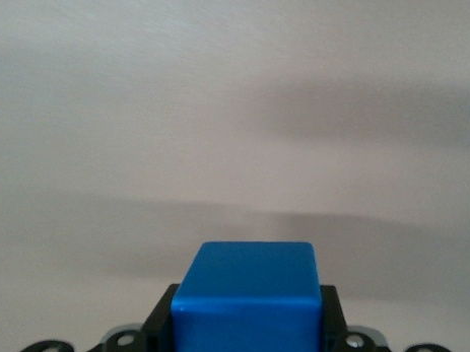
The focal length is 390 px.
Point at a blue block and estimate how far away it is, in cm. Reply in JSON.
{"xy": [248, 298], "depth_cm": 12.7}
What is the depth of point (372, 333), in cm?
12.2
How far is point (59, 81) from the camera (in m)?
0.216
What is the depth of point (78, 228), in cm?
23.9
